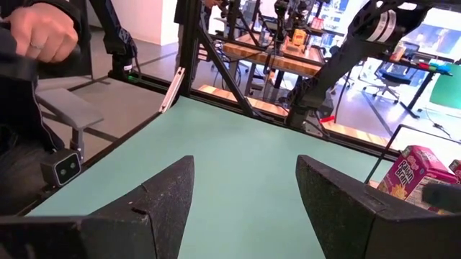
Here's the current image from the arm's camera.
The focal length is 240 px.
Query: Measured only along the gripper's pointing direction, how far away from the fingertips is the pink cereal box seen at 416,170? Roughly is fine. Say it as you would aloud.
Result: two hundred fifteen millimetres
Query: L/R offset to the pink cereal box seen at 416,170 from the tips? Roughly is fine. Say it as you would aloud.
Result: right two hundred seventy-seven millimetres
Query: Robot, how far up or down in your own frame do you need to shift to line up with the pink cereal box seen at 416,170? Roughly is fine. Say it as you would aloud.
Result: down one hundred thirty millimetres
